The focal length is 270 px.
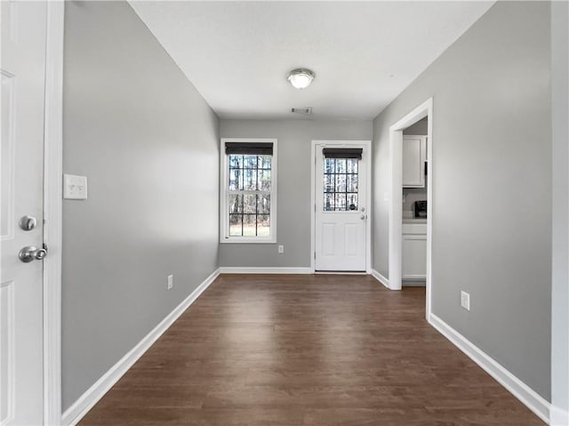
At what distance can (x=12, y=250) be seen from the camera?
3.51ft

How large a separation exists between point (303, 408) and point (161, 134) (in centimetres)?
219

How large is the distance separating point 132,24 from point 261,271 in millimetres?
3395

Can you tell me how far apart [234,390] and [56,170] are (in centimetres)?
147

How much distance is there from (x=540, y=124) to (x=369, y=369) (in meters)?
1.74

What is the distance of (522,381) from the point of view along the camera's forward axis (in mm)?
1541

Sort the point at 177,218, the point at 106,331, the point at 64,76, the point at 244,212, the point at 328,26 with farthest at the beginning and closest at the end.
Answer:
the point at 244,212 → the point at 177,218 → the point at 328,26 → the point at 106,331 → the point at 64,76

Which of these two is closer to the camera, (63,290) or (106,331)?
(63,290)

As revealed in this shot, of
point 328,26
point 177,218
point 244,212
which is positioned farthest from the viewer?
point 244,212

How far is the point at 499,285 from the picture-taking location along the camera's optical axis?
174 centimetres

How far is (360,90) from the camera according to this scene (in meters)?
3.18

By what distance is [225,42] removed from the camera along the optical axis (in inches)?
88.4

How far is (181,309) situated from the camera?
8.90 feet

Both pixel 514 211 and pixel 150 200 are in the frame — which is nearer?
pixel 514 211

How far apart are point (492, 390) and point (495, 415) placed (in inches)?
8.9

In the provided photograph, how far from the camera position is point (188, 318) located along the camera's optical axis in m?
2.57

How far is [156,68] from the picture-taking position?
7.21 feet

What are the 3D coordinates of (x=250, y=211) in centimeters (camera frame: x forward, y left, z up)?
(440, 55, 3)

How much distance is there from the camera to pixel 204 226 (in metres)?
3.55

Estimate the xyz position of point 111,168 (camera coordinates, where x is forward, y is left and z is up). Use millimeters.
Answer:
(1630, 1034, 266)

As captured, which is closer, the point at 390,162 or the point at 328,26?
the point at 328,26

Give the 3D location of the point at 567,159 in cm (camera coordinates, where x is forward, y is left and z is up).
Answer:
(114, -119, 22)

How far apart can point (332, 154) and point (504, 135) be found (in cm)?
272
